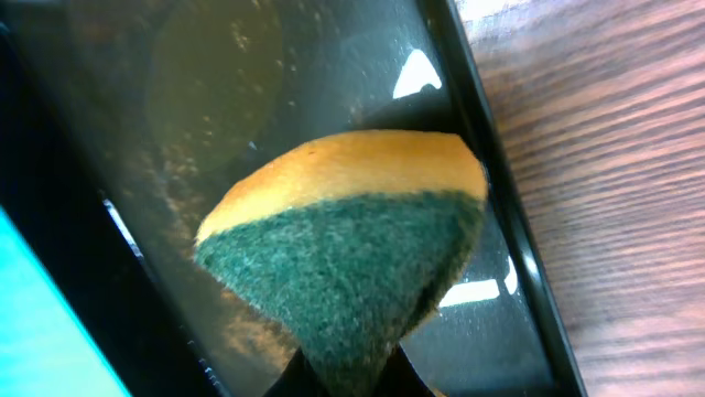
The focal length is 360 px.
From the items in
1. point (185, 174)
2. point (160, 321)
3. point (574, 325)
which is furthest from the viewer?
point (160, 321)

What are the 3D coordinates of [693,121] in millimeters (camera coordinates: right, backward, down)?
(100, -104, -22)

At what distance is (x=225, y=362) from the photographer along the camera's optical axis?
197 millimetres

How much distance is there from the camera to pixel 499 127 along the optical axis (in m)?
0.119

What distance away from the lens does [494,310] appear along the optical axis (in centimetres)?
14.1

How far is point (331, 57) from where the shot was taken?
12.5 centimetres

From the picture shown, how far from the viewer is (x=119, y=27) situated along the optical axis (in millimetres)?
145

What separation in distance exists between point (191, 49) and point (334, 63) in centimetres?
6.0

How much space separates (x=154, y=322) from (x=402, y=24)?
0.184 m

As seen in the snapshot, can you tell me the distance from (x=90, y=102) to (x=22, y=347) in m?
0.220

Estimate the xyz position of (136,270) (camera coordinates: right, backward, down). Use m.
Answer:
(-0.111, -0.184, 0.038)

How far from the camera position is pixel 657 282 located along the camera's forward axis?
4.77 inches

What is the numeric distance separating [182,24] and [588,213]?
16.4cm

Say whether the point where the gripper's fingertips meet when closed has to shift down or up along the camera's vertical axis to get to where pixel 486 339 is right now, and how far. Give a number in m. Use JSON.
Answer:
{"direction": "down", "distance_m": 0.023}

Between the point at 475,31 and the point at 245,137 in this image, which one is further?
the point at 245,137

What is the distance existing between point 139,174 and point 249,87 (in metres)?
0.076

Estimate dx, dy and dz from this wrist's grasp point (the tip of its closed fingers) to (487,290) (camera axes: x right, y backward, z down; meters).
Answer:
(0.054, -0.044, 0.001)

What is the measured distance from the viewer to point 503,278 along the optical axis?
0.442ft

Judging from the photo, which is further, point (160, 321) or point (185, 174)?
point (160, 321)

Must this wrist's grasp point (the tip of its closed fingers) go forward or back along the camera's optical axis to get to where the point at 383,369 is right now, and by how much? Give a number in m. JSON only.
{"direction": "back", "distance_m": 0.033}

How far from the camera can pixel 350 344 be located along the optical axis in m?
0.067

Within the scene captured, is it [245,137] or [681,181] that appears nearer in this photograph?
[681,181]

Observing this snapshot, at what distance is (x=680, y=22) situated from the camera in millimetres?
97

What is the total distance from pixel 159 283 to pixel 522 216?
0.180 m

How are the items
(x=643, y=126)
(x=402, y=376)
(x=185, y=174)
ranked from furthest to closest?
1. (x=185, y=174)
2. (x=643, y=126)
3. (x=402, y=376)

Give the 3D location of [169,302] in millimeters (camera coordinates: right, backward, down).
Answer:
(-98, -193, 57)

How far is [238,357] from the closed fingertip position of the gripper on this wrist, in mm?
127
